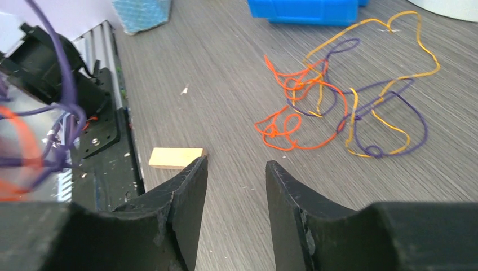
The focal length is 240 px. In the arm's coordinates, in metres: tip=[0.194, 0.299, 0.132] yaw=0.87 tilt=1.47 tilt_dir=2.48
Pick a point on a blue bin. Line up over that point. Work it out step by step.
Blue bin: pixel (326, 12)
Going straight down, the gripper lands at: (275, 215)
Gap right in the picture ≈ 0.094 m
Gap up in the picture ≈ 0.238 m
Picture right, in the arm's axes = (cos(yaw), sin(yaw)) = (cos(0.87), sin(0.87)) = (0.645, 0.764)
Picture up, in the arm's axes = (-sin(yaw), cos(yaw)) = (-0.764, 0.645)
Move = gap right × picture right + gap up × picture up = 0.094 × (0.645, 0.764) + 0.238 × (-0.764, 0.645) = (-0.121, 0.225) m
Goal = tip + move = (0.194, 0.299) + (-0.121, 0.225) = (0.073, 0.524) m
Distance to move = √((-0.121)² + 0.225²) = 0.255 m
Lined up to begin with (within 0.02 m)? 0.255 ≥ 0.02, so no
